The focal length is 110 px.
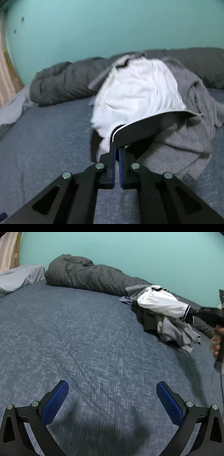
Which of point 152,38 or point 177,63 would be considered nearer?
point 177,63

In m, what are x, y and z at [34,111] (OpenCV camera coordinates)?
(-0.641, -0.010, 0.703)

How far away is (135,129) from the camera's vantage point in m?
0.136

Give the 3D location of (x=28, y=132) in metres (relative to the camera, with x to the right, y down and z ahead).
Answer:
(-0.481, 0.112, 0.464)

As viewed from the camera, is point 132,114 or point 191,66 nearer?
point 132,114

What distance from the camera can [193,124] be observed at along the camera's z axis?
0.571ft

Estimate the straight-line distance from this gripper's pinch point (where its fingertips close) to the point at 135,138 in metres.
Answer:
0.026

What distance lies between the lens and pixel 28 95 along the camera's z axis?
869 millimetres

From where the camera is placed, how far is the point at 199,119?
173 mm

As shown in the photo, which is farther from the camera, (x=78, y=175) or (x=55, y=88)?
(x=55, y=88)

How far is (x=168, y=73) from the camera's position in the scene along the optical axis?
0.833ft

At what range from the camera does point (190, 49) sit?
1.236ft

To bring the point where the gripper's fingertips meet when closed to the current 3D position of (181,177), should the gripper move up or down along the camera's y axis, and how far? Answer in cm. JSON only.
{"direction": "down", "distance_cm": 9.2}

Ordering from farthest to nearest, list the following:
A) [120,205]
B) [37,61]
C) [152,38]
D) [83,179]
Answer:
[37,61], [152,38], [120,205], [83,179]

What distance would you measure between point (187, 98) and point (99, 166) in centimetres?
27.7

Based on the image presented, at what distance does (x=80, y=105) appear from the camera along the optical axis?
51.9cm

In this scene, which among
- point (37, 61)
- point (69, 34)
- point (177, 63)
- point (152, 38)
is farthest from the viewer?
point (37, 61)

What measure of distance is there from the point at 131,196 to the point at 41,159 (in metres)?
0.325

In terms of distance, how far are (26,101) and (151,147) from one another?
1163 millimetres

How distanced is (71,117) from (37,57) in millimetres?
1035

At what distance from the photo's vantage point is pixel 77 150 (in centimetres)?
29.5

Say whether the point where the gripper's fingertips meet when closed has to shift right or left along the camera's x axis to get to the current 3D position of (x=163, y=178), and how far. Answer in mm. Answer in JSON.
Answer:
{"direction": "right", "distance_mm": 30}

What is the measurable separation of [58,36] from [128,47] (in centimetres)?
65.4

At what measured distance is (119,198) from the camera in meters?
0.161

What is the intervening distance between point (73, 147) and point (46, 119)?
1.087 ft

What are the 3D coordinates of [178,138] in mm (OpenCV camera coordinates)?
(123, 49, 165)

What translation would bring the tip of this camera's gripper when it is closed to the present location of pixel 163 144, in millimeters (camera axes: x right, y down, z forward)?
(90, 16, 47)
